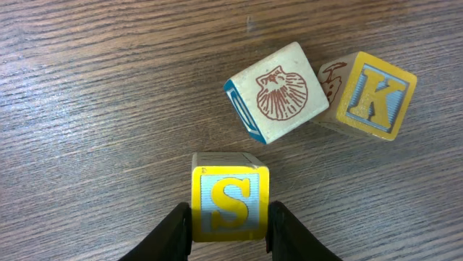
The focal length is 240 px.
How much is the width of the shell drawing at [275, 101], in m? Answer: 0.021 metres.
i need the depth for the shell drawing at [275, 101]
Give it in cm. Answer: 9.0 centimetres.
